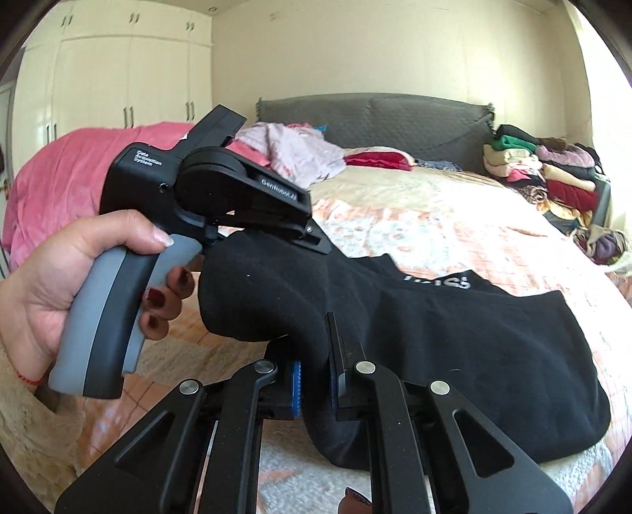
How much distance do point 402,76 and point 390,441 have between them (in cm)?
237.3

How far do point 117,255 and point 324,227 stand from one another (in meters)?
0.411

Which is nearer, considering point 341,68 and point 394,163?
point 394,163

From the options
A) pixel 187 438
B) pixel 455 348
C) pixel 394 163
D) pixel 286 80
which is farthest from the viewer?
pixel 286 80

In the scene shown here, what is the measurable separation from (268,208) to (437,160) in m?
1.930

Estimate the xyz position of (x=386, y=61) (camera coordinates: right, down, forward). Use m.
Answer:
(0.644, -1.753, 1.552)

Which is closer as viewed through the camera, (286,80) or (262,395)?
(262,395)

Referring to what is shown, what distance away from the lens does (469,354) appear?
6.17 inches

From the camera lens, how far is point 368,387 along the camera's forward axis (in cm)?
6.8

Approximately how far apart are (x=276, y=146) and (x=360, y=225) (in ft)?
1.659

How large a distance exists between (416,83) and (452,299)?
220.3 cm

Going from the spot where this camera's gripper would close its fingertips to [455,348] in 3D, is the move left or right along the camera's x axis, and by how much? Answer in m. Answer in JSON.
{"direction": "right", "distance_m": 0.113}

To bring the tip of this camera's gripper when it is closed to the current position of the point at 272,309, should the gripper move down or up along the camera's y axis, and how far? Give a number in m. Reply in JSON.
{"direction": "up", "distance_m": 0.018}

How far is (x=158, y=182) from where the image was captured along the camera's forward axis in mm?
94

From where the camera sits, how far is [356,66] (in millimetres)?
1659

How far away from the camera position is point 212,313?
0.300ft

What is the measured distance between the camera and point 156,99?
5.053 feet

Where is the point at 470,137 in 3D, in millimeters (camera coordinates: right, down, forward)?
(1233, -959, 1445)

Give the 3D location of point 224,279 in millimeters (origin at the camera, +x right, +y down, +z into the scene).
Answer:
(-35, 8, 90)

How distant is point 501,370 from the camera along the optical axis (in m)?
0.139

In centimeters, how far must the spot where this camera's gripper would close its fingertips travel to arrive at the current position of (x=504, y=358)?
17.1

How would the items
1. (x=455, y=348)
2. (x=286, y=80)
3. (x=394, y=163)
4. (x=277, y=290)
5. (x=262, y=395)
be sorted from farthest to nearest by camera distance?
(x=286, y=80) > (x=394, y=163) > (x=455, y=348) > (x=277, y=290) > (x=262, y=395)

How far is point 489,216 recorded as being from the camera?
57.6 cm

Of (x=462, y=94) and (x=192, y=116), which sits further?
(x=192, y=116)

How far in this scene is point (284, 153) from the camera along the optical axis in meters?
0.826

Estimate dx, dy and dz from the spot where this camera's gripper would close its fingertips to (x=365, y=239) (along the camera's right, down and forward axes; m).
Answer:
(0.091, -0.072, 0.297)

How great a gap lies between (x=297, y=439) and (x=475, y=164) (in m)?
2.071
